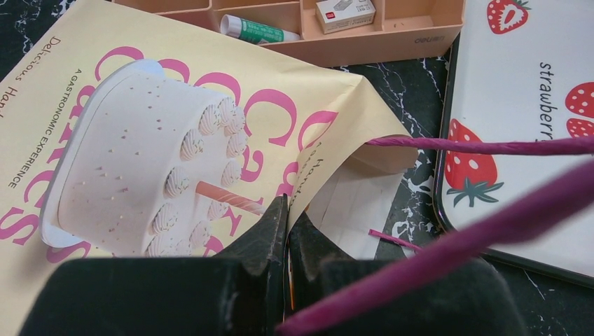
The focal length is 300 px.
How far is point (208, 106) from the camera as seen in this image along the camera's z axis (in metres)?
0.132

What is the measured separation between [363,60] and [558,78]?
0.678 feet

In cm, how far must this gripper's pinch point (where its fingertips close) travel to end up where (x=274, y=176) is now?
2.4

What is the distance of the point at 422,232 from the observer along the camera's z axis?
0.262 meters

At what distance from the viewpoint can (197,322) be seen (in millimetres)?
34

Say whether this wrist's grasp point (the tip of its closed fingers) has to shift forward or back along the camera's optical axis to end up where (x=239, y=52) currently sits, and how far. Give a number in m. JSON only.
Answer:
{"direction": "forward", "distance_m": 0.043}

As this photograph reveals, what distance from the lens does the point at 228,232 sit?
0.156m

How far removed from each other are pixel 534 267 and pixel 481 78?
0.192 meters

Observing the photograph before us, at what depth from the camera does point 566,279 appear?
239mm

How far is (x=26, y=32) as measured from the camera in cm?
35.6

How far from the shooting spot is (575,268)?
24.5cm

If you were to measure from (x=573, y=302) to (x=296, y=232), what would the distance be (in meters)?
0.276

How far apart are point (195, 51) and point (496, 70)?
1.025ft

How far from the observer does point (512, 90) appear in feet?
1.024

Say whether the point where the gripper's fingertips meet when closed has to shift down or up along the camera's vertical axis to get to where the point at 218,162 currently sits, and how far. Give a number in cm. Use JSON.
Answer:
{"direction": "up", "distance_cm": 2.3}

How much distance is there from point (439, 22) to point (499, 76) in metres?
0.089

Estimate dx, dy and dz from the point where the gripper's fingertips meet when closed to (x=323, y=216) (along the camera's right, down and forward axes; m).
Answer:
(0.030, 0.022, 0.118)

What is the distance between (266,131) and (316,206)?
0.116 m

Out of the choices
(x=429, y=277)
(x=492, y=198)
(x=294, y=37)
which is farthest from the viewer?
(x=294, y=37)

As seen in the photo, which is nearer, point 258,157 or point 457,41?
point 258,157

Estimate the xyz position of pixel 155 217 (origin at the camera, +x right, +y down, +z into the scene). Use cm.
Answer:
(-5.6, 1.9, 12.5)

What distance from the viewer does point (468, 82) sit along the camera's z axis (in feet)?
1.037

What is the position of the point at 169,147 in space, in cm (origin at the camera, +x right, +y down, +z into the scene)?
(-5.1, -1.0, 12.5)

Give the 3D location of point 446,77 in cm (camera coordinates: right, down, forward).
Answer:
(16.7, -10.1, 32.4)

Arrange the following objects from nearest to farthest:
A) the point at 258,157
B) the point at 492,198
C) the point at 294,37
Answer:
the point at 258,157 < the point at 492,198 < the point at 294,37

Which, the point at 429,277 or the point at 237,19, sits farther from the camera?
the point at 237,19

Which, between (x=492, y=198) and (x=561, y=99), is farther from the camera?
(x=561, y=99)
